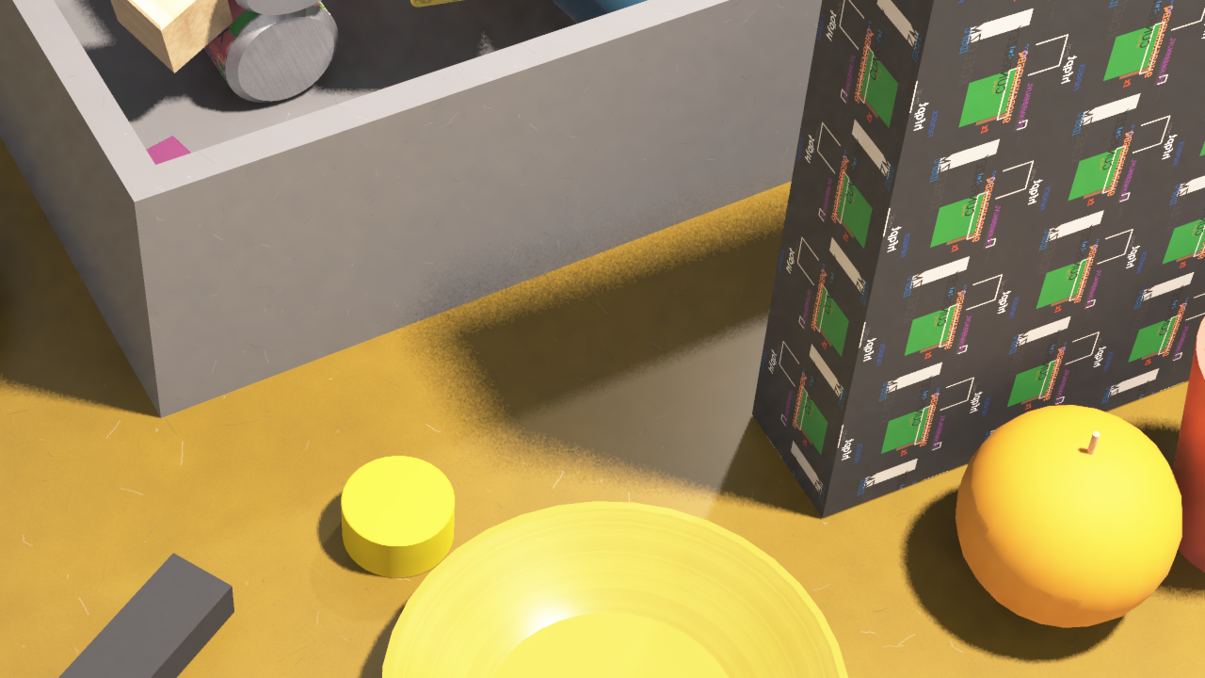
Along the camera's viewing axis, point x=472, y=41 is 42.5 inches out.
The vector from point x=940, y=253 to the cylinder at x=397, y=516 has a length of 8.7 inches.
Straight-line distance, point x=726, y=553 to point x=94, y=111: 11.0 inches.
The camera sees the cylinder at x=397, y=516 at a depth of 34.7 inches.
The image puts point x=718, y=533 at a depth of 34.7 inches.
